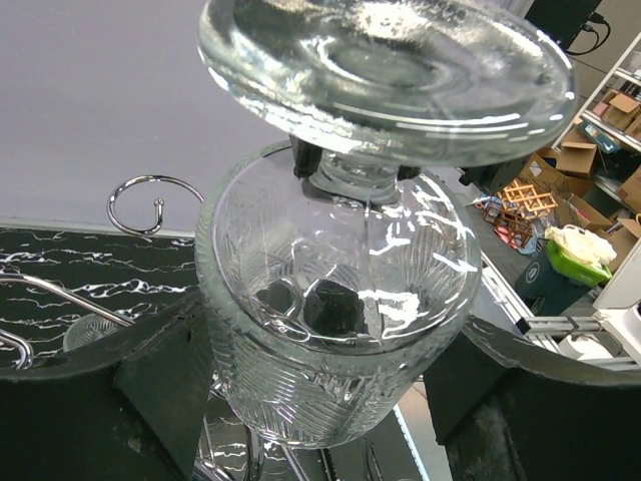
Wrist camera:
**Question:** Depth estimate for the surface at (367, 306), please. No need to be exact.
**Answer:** 8 centimeters.

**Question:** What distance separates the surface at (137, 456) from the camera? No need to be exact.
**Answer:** 8 centimeters.

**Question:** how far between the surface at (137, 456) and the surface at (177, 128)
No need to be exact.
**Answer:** 65 centimeters.

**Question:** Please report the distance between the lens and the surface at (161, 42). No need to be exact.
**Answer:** 55 centimeters.

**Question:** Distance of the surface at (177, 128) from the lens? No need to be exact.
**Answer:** 65 centimeters.

